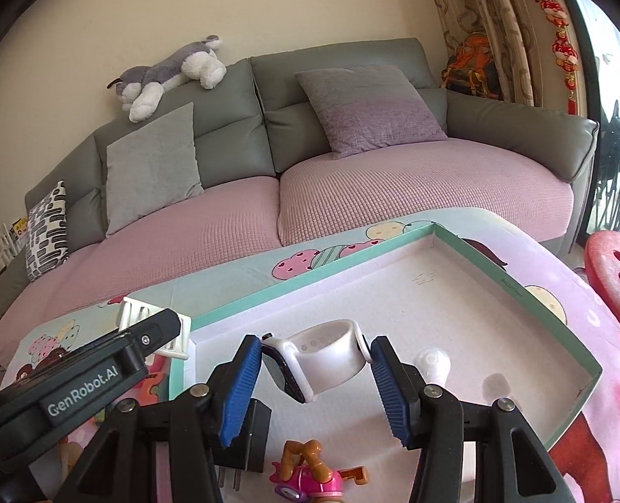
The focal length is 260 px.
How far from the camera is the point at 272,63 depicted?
2.741 ft

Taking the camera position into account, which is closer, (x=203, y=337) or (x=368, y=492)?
(x=368, y=492)

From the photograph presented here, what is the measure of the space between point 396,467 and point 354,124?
78.7cm

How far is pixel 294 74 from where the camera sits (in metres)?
0.800

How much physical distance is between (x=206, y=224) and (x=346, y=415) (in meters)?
0.482

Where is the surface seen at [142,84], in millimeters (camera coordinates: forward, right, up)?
(804, -748, 776)

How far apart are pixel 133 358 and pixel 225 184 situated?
82.2 cm

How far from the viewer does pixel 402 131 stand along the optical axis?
0.714 meters

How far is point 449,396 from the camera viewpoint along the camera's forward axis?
6.4cm

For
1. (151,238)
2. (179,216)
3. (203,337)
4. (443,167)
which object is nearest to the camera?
(203,337)

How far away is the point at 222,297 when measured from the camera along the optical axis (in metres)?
0.297

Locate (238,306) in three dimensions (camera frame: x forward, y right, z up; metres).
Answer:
(0.236, -0.068, -0.052)

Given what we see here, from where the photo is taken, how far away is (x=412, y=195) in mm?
438

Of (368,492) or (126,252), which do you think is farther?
(126,252)

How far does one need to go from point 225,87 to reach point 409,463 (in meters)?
1.124

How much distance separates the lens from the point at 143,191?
2.325ft

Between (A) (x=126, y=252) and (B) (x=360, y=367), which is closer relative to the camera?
(B) (x=360, y=367)

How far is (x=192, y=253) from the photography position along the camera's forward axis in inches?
17.40

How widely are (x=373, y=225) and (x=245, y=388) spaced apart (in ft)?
1.028

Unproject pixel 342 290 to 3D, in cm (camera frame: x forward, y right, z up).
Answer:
(25.4, 3.2, -3.9)

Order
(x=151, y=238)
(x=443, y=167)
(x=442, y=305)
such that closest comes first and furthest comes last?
(x=442, y=305) → (x=443, y=167) → (x=151, y=238)

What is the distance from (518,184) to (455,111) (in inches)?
23.16

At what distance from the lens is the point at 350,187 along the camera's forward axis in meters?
0.493
